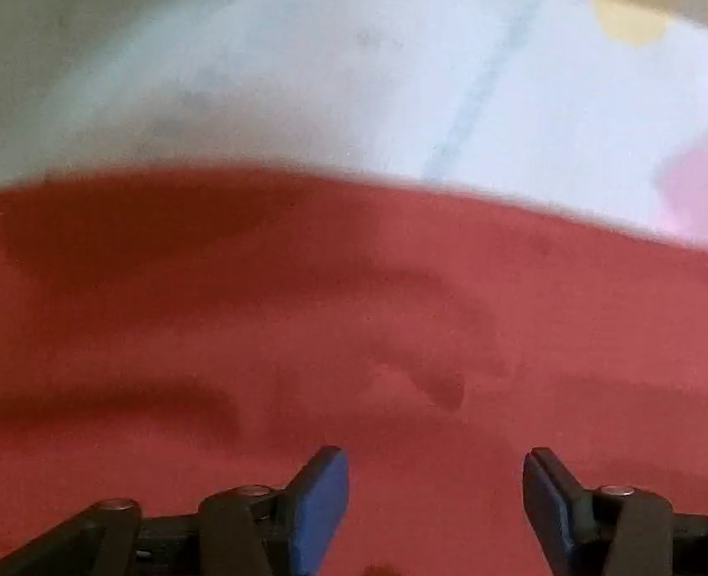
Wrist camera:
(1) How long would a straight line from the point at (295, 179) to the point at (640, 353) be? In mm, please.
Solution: around 172 millimeters
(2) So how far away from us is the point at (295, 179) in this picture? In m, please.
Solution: around 0.290 meters
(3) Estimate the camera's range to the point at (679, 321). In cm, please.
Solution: around 24.6 centimeters
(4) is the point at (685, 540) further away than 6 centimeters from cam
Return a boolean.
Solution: true
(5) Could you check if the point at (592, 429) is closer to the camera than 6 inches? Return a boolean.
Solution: false
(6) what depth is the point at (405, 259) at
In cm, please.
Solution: around 26.7 centimeters
